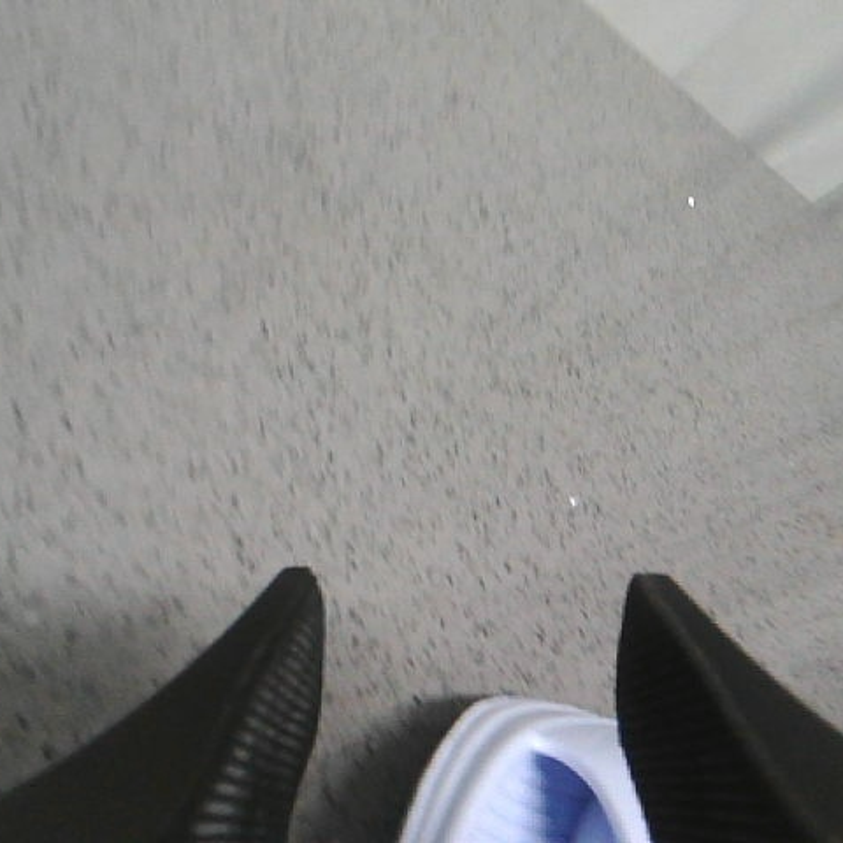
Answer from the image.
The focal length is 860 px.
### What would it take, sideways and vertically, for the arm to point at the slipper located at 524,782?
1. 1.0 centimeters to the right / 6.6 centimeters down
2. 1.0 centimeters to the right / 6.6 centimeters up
1. 1.0 centimeters to the right / 6.6 centimeters down

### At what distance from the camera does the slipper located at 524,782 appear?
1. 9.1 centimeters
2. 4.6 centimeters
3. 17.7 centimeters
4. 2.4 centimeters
3. 17.7 centimeters

